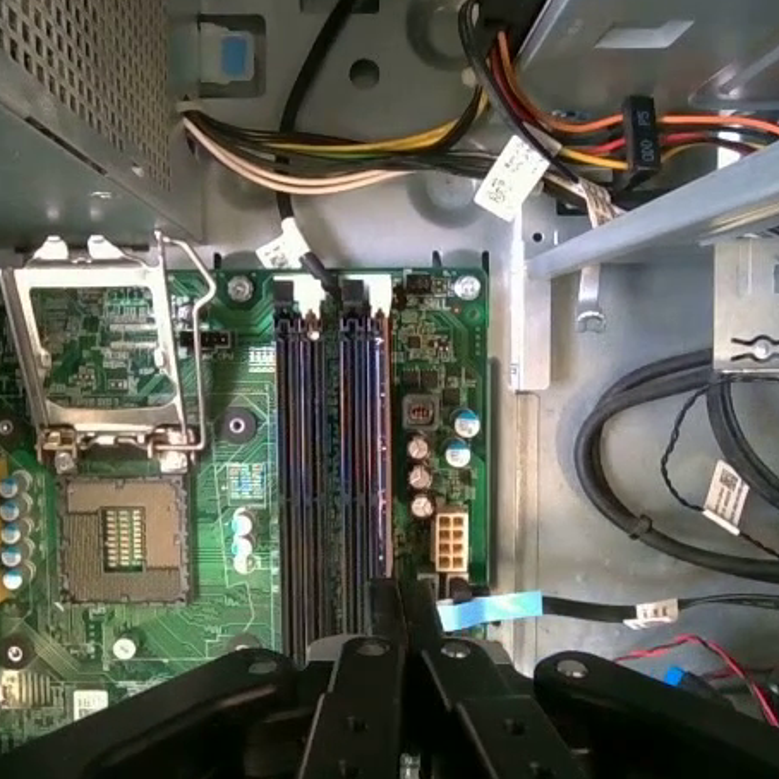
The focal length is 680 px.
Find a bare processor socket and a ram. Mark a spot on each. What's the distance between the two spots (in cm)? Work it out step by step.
Bare processor socket: at (127, 537), depth ≈ 21.9 cm
Ram: at (366, 469), depth ≈ 21.2 cm
Difference in the image plane ≈ 8.0 cm
Depth difference = 21.9 − 21.2 = 0.7 cm
Straight-line distance = √(difference in the image plane² + depth difference²) = √(8.0² + 0.7²) = 8.0 cm
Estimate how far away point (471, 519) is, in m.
0.221
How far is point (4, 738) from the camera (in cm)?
22.3
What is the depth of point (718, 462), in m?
0.231
